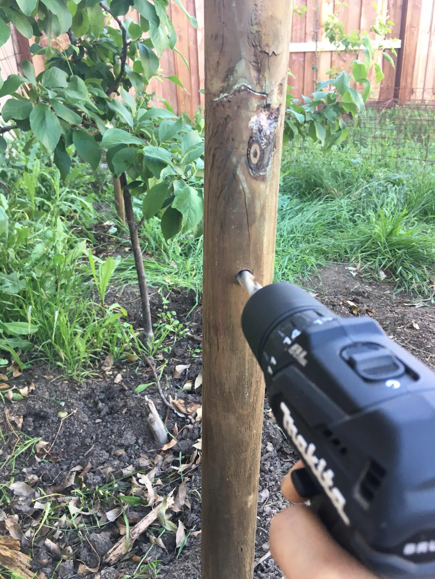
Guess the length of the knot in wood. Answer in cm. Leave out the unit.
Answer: 9
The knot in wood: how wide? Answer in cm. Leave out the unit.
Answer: 3
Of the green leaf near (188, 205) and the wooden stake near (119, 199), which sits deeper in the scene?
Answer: wooden stake
